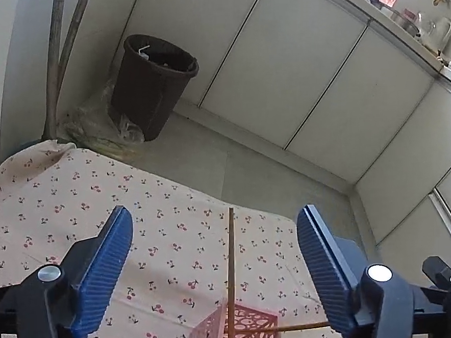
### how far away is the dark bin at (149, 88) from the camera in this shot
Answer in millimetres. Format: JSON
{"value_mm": 934}

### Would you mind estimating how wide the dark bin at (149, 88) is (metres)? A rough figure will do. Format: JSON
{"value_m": 0.21}

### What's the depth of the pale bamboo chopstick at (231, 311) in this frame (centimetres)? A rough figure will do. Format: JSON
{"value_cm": 30}

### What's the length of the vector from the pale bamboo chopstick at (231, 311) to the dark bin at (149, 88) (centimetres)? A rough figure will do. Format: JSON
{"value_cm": 74}

